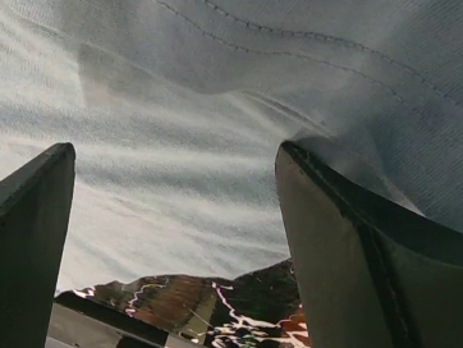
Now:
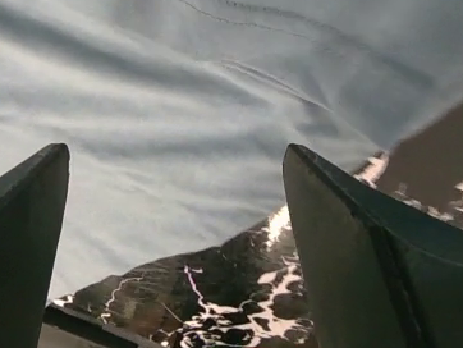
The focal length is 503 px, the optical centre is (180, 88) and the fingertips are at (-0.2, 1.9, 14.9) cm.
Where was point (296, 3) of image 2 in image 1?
[351, 27]
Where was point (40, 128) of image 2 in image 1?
[13, 145]
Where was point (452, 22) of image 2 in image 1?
out of view
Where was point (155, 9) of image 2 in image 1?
[141, 23]
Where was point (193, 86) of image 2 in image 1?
[197, 116]
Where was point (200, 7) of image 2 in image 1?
[206, 26]
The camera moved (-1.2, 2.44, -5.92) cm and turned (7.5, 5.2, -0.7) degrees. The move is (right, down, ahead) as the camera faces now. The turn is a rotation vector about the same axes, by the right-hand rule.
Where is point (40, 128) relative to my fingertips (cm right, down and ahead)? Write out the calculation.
Match in image 1: (13, 145)
Lens distortion: small
Corrected for the turn = (13, 145) rotated by (-7.5, -5.2, 0.7) degrees = (-45, 214)
Parallax in y = 214 - 128 = 86 px
Pixels from centre = 214 - 88 = 126 px
Depth = (focal length * move down - pixels from centre * move ahead) / parallax = (503 * 2.44 - 126 * (-5.92)) / 86 = (1227.32 - (-745.92)) / 86 = 1973.24 / 86 = 22.9 cm
Right of the camera = (x - centre x) * depth / focal length = (40 - 180) * 22.9 / 503 = -6.4 cm
Down from the camera = (y - centre y) * depth / focal length = (128 - 88) * 22.9 / 503 = 1.8 cm
Offset = (right, down, depth) - fingertips = (-6.4, 1.8, 22.9) - (-0.2, 1.9, 14.9) = (-6.2, -0.1, 8.0) cm
Between the fingers? no
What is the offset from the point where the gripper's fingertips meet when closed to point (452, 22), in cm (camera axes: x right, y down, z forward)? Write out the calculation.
Match in image 1: out of view, so can't triangulate
Estimated depth: about 15.3 cm
Right of the camera = (x - centre x) * depth / focal length = (452 - 180) * 15.3 / 503 = 8.3 cm
Down from the camera = (y - centre y) * depth / focal length = (22 - 88) * 15.3 / 503 = -2.0 cm
Offset = (right, down, depth) - fingertips = (8.3, -2.0, 15.3) - (-0.2, 1.9, 14.9) = (8.5, -3.9, 0.4) cm
Between the fingers? no
